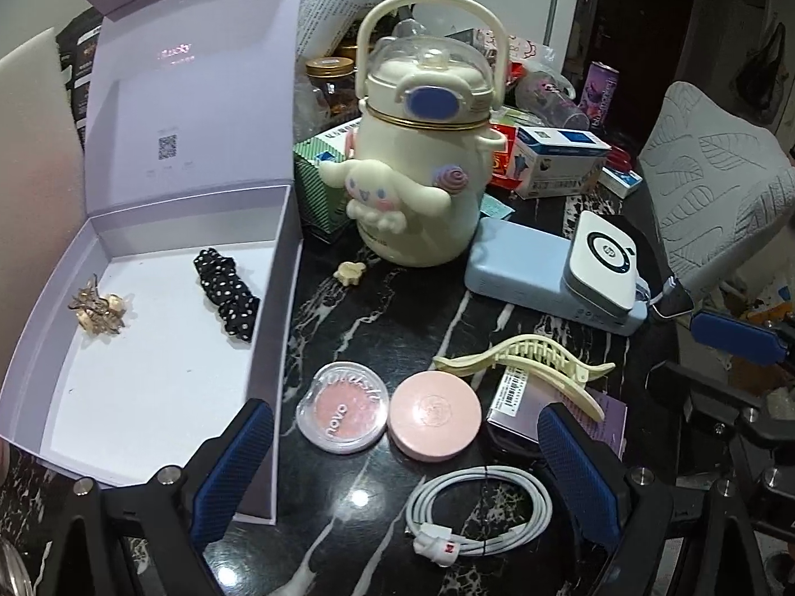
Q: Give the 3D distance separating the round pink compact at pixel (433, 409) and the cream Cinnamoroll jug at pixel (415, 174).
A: 13.3 centimeters
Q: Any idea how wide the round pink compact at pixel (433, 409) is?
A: 5.0 centimeters
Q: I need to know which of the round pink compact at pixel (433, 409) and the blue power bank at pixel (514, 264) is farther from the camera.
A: the blue power bank
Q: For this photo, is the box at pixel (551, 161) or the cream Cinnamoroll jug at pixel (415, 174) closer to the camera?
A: the cream Cinnamoroll jug
